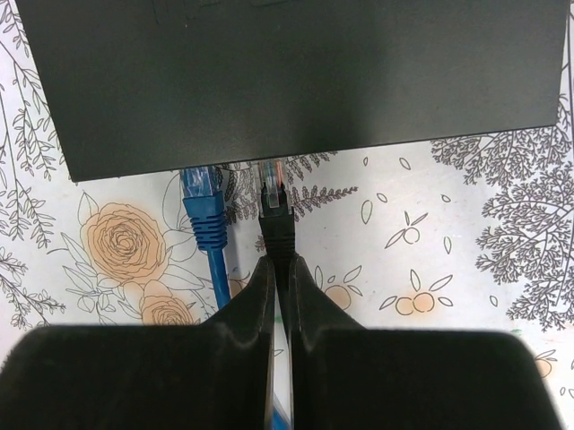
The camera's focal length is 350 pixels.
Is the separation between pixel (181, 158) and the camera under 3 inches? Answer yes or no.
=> no
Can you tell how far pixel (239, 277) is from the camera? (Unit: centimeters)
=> about 15.8 centimeters
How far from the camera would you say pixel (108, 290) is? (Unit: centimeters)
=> about 16.9 centimeters
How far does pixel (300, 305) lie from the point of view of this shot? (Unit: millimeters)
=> about 91 millimeters
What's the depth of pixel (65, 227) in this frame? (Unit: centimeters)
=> about 16.1 centimeters
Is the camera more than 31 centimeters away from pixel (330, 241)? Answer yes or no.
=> no
